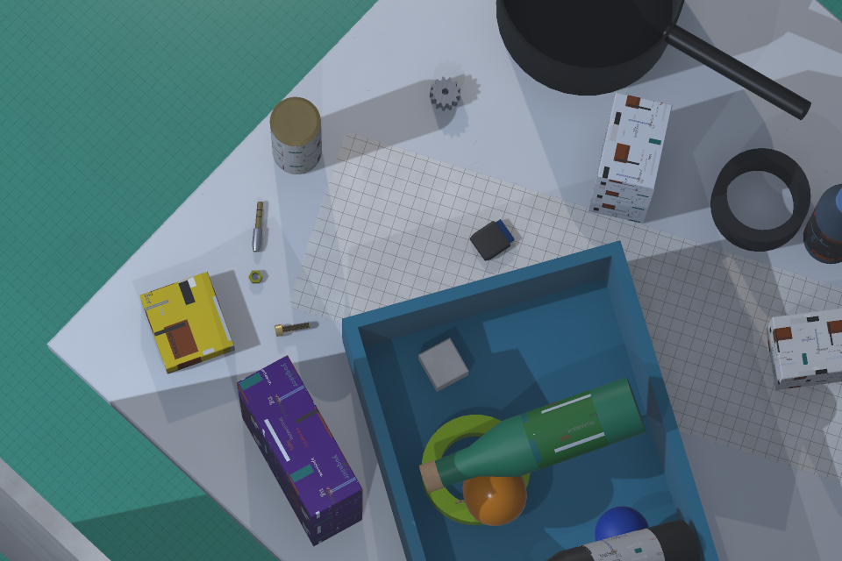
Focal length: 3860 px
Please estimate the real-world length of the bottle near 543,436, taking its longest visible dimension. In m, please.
0.23 m.
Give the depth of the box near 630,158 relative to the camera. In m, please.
3.97 m.
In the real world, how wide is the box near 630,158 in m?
0.06 m.
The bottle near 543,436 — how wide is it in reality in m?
0.06 m.
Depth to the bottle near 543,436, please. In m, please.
3.92 m.
